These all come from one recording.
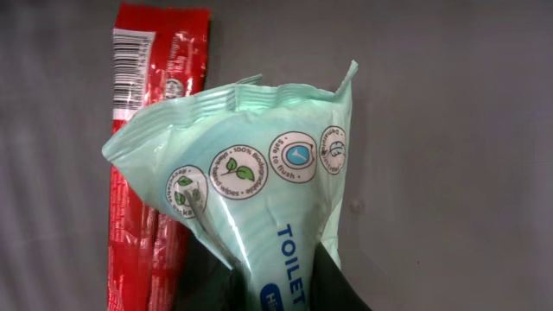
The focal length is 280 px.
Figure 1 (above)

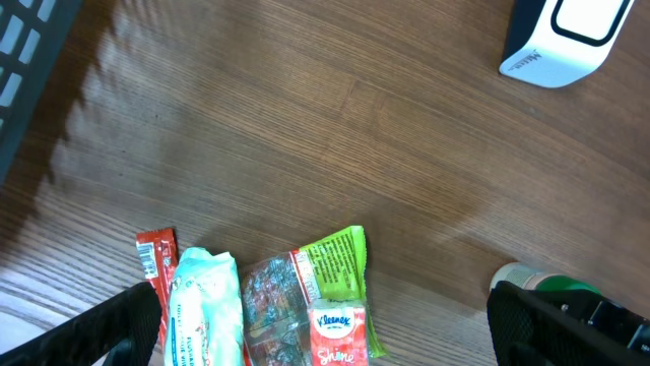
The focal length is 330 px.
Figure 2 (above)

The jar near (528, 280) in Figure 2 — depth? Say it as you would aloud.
thirty-four centimetres
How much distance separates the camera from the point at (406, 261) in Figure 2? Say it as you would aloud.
thirty-six centimetres
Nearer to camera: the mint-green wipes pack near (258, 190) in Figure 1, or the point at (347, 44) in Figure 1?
the mint-green wipes pack near (258, 190) in Figure 1
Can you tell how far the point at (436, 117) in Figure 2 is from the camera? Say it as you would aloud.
thirty-seven centimetres
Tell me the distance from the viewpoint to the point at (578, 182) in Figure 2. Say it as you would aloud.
forty centimetres
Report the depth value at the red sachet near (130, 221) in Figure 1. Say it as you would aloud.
eleven centimetres
